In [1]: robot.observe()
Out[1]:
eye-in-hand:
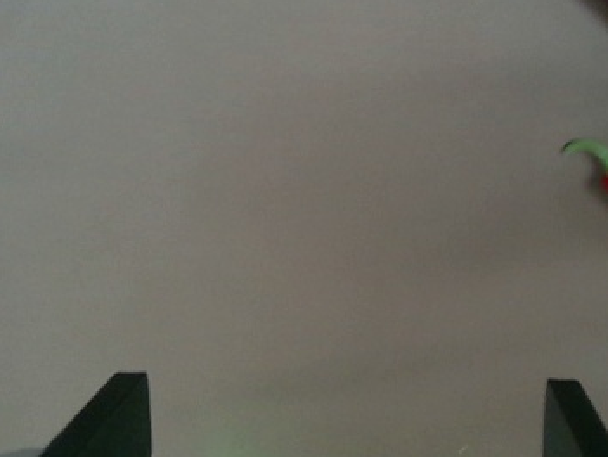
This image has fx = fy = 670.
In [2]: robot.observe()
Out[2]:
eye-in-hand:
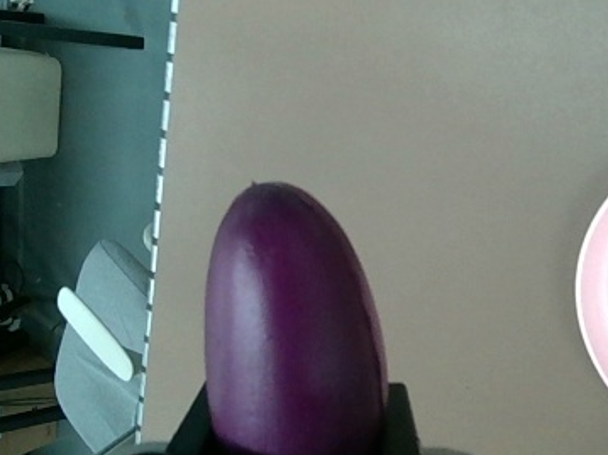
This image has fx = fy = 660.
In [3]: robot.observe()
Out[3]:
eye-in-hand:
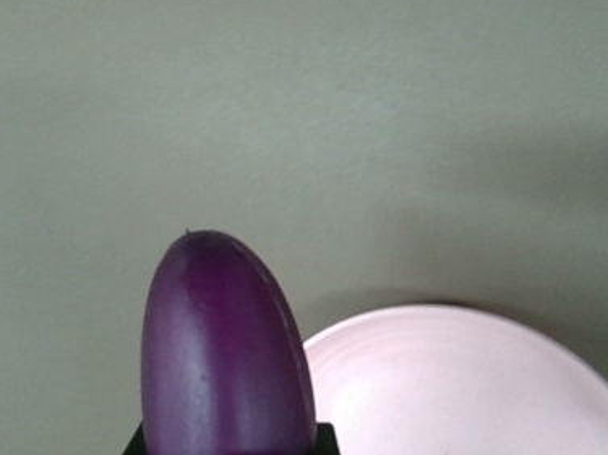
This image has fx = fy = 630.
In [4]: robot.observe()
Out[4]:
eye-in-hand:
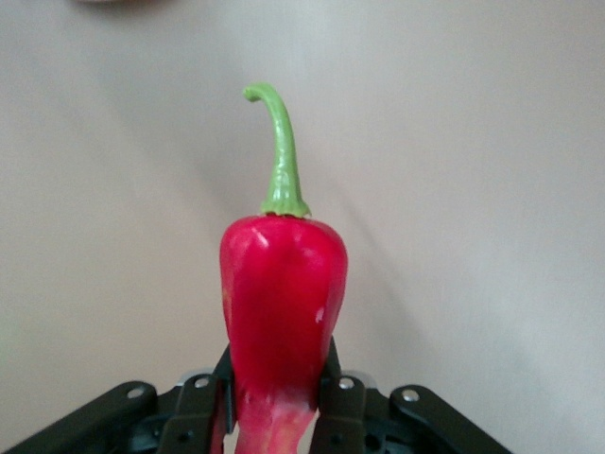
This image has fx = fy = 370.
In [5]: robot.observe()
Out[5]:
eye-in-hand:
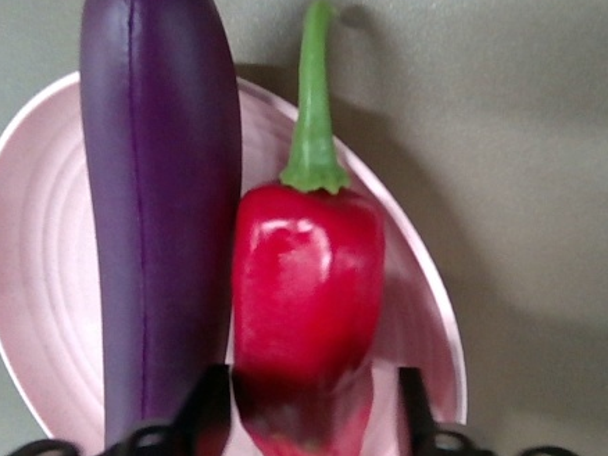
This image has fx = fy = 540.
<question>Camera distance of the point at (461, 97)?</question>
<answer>0.150 meters</answer>
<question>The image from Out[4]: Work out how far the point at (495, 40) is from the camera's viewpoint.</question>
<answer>0.262 meters</answer>
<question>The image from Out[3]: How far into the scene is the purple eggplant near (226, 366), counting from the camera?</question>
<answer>0.119 meters</answer>
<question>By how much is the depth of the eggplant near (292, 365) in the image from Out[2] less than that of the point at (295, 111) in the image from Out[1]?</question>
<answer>0.416 meters</answer>
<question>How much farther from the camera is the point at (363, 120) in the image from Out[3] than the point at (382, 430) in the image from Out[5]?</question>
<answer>0.131 meters</answer>
